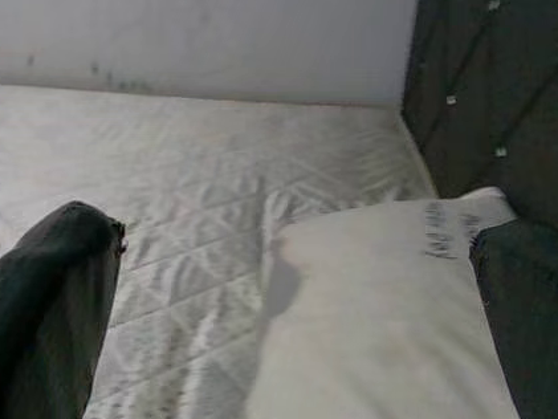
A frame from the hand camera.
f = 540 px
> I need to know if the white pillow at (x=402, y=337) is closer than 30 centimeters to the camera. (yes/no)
no
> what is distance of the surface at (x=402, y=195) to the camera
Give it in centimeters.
Depth: 103.1 centimeters.
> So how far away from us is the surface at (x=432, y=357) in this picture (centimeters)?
Close to 43.1 centimeters.
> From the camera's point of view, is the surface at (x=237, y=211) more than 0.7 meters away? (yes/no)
yes
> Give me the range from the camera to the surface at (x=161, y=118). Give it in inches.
About 52.1 inches.
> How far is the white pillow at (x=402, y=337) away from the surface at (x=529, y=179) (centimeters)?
That's roughly 33.5 centimeters.
